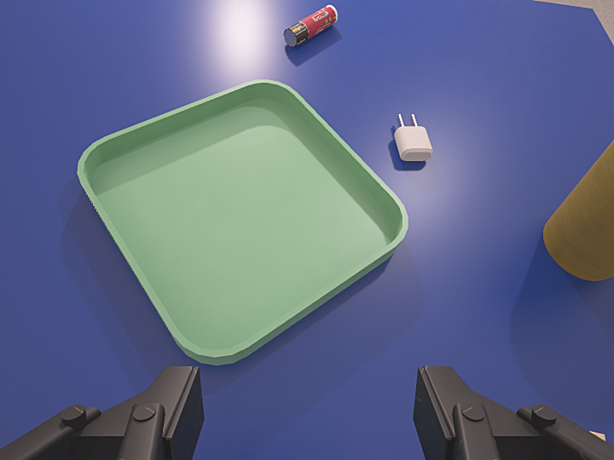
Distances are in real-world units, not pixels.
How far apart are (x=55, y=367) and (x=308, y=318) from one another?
0.507 feet

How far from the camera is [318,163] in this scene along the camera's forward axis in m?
0.350

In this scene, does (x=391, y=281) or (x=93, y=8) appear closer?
(x=391, y=281)

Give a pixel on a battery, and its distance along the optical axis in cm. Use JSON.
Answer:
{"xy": [310, 25], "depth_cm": 42.2}

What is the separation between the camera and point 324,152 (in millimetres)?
357

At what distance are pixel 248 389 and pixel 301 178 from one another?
0.165 metres

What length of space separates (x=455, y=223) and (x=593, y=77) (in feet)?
0.939

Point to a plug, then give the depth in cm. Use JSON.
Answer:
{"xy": [412, 141], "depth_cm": 35.8}

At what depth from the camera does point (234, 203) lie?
0.319 metres

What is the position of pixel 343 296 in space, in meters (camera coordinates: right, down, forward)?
(0.025, 0.047, 0.295)

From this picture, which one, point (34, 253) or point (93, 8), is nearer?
point (34, 253)

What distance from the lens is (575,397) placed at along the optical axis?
0.279m

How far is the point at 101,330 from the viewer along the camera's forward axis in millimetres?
262

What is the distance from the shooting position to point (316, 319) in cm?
28.4

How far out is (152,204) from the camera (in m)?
0.309

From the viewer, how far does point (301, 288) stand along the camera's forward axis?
0.953 feet

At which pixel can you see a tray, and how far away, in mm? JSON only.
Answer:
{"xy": [240, 215], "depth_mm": 314}

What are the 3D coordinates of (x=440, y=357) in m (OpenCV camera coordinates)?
(0.089, 0.085, 0.281)

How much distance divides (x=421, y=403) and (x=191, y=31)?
421 millimetres

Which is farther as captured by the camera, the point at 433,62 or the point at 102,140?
the point at 433,62
